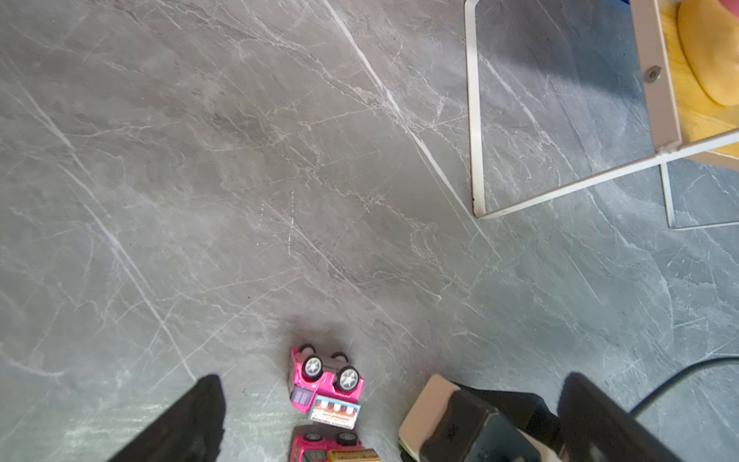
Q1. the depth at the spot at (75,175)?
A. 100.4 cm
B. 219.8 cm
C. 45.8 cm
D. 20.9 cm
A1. D

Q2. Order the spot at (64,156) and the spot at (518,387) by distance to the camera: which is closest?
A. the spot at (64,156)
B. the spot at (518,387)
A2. A

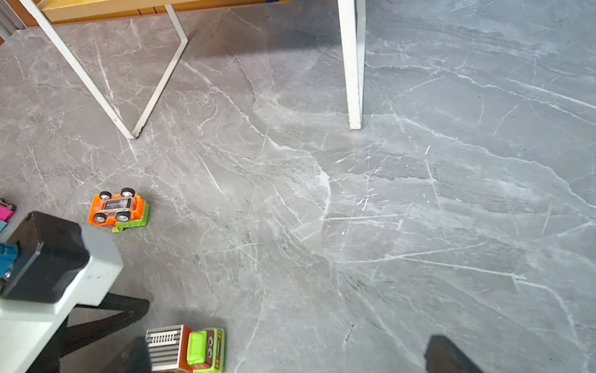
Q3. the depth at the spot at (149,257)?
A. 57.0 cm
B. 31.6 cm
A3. B

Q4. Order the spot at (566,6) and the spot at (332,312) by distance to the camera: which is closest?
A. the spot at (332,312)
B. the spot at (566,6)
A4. A

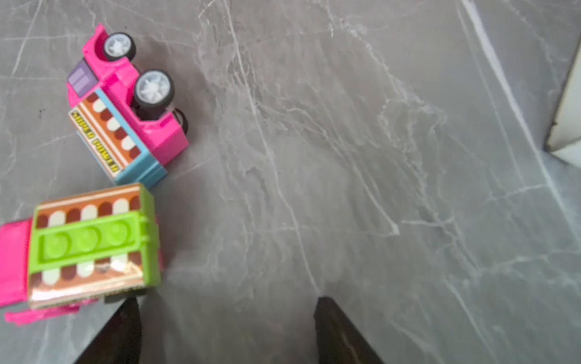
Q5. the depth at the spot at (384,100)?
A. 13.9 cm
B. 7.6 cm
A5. A

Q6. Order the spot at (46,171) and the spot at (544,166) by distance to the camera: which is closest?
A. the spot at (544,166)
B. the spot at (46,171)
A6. B

